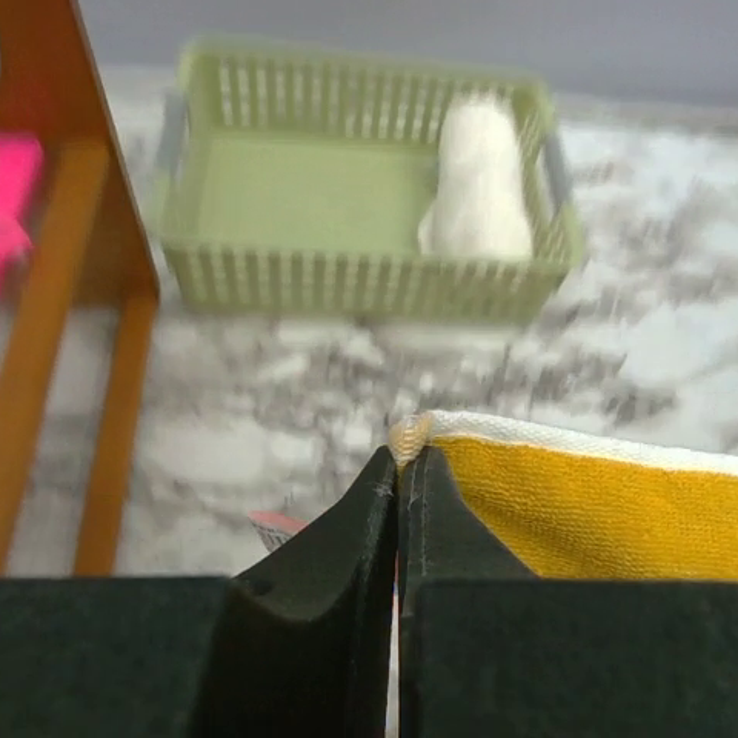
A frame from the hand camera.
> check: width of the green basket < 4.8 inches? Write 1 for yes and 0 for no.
0
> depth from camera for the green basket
Approximately 23.3 inches
